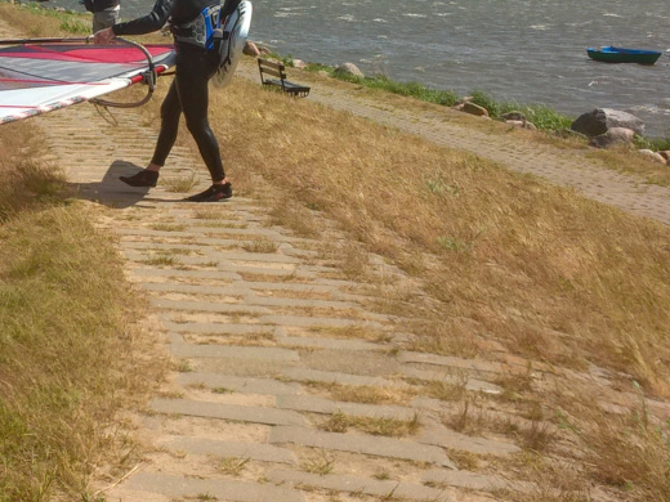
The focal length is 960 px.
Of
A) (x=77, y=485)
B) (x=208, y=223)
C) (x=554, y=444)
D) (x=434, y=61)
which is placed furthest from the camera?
(x=434, y=61)

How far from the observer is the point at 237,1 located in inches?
315

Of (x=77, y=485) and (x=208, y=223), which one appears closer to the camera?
(x=77, y=485)

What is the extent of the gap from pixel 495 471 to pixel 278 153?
6696 millimetres

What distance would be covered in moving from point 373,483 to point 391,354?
4.83 ft

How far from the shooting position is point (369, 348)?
575cm

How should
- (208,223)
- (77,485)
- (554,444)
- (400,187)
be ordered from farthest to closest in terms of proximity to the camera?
(400,187) → (208,223) → (554,444) → (77,485)

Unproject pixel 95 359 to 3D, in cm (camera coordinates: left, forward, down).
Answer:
(124, 493, 57)

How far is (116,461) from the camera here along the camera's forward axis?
164 inches

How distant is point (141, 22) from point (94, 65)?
2.29m

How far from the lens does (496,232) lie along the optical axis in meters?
9.00

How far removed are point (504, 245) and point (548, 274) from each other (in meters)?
0.67

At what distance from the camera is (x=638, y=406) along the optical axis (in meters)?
5.65

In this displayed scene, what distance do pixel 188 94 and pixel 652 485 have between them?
493 centimetres

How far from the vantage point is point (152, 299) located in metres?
6.13

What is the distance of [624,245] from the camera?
10.5 metres

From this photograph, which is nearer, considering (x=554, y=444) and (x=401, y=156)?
(x=554, y=444)

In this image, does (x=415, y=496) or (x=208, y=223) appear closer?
(x=415, y=496)

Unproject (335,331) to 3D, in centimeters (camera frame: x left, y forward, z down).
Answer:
(0, 595, 49)

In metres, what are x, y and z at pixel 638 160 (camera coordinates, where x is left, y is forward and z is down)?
(-6.44, 21.27, -1.97)

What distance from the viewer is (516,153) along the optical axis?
68.2 ft

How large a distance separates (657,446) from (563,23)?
250 feet

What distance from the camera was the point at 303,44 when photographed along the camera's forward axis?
49.8 meters
